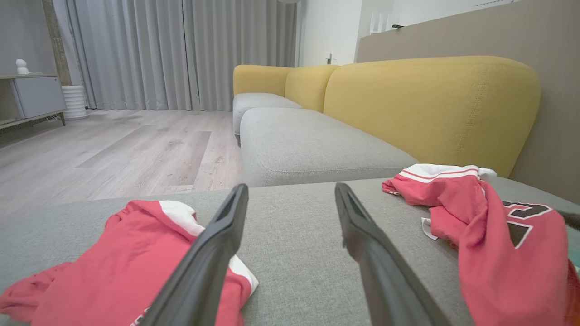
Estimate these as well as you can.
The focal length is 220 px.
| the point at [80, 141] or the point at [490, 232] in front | the point at [490, 232] |
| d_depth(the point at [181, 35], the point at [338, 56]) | 0.91 m |
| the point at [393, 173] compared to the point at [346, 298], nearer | the point at [346, 298] |
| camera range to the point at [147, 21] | 2.77 m |
